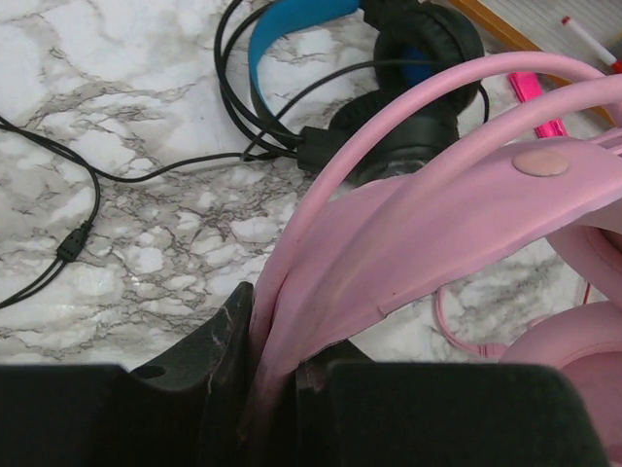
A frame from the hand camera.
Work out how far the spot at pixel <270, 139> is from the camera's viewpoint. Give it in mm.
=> Approximately 381 millimeters.
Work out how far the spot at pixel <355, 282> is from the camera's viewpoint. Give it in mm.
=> Approximately 89 millimeters.
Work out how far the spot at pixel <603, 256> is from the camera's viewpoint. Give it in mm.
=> Approximately 152 millimeters.
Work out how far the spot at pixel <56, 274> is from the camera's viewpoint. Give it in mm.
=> Approximately 318 millimeters.
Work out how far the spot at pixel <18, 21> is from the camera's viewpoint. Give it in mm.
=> Approximately 344 millimeters.
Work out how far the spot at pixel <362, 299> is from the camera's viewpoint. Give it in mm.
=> Approximately 87 millimeters.
